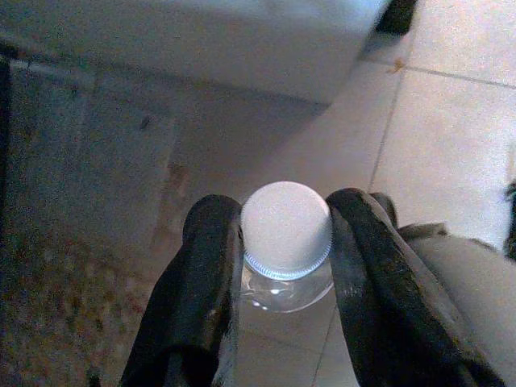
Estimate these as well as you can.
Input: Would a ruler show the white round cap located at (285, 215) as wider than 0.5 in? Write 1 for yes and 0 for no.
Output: 1
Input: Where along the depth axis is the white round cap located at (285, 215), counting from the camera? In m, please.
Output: 0.095 m
